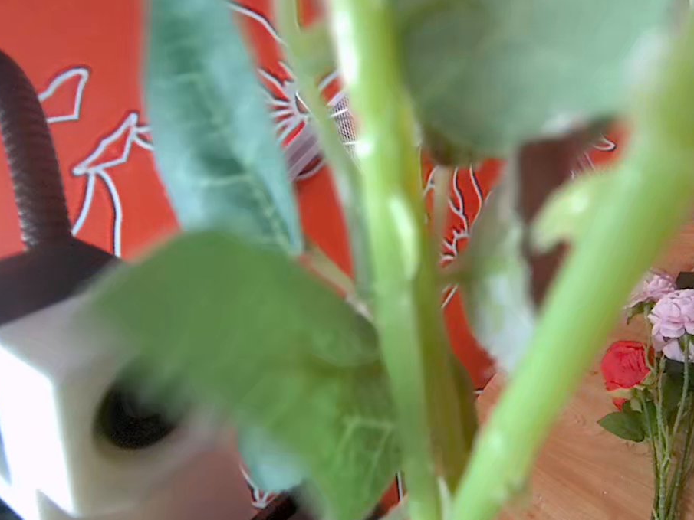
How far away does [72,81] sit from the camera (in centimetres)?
66.6

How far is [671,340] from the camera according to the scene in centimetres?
48.8

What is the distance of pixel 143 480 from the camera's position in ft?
0.339

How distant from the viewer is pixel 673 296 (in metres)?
0.480

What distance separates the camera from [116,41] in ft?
2.208

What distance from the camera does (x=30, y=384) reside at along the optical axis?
0.293 ft

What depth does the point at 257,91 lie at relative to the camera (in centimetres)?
9.0

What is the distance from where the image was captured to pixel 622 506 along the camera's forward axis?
1.539 feet
